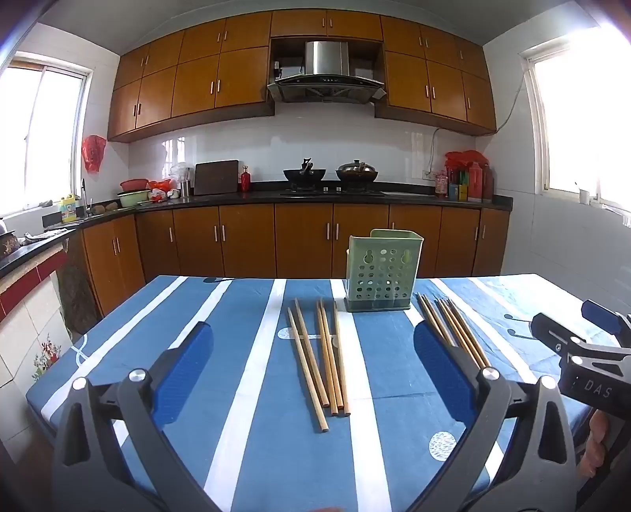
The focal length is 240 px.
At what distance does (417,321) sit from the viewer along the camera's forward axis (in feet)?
1.314

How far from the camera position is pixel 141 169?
6.330 feet

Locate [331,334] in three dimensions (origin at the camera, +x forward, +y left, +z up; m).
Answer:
(0.371, -0.026, -0.124)

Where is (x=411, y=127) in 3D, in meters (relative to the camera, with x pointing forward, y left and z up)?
(1.888, -0.901, 1.205)

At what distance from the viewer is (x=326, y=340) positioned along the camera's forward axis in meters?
0.350

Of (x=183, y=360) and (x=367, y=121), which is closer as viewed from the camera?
(x=183, y=360)

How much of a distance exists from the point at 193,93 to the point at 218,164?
0.696m

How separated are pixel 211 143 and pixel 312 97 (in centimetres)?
100.1

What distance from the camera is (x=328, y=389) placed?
0.258 metres

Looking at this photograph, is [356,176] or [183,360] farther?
[356,176]

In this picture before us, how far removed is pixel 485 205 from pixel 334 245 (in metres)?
1.260

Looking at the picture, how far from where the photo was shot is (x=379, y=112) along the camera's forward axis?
172.8 cm

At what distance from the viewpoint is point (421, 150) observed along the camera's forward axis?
76.72 inches

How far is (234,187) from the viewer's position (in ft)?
6.399

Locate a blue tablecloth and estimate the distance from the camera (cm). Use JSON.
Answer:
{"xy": [252, 453], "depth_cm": 16.9}

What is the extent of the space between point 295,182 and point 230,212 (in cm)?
52.7

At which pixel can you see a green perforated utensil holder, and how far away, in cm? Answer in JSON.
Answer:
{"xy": [380, 271], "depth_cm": 41.6}

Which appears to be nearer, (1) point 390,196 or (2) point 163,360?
(2) point 163,360

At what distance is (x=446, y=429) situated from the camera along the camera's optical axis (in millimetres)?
181
